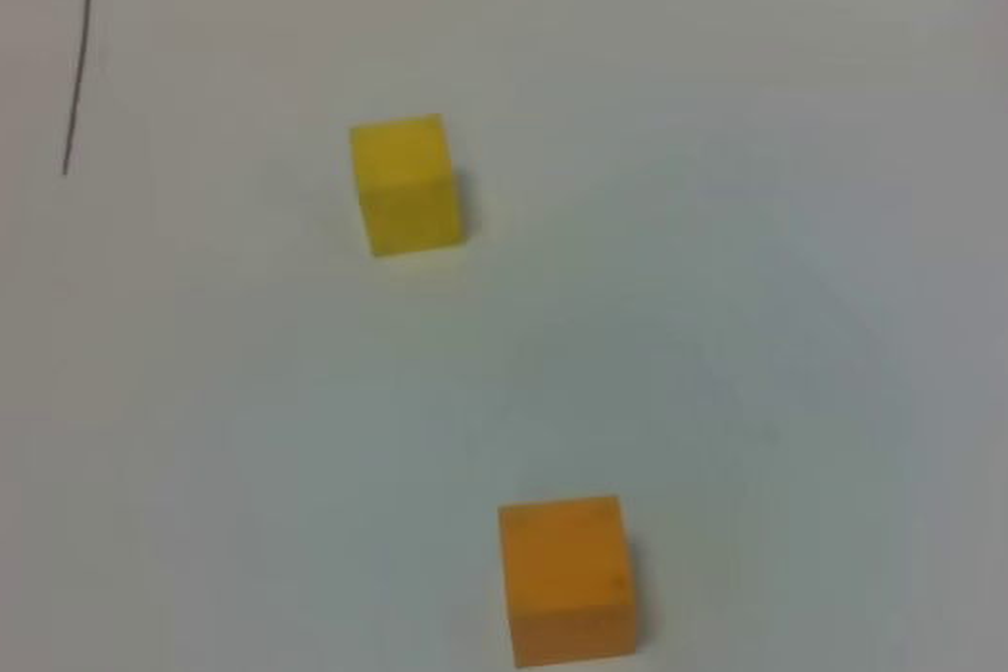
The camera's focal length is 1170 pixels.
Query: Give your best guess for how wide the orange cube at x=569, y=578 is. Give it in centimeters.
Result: Around 3.9 centimeters.
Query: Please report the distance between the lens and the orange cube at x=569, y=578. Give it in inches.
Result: Around 14.1 inches.
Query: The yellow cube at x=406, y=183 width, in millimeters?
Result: Around 39 millimeters.
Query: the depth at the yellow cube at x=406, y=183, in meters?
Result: Around 0.468 meters.
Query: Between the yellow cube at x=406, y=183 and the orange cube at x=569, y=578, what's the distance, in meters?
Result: Around 0.194 meters.
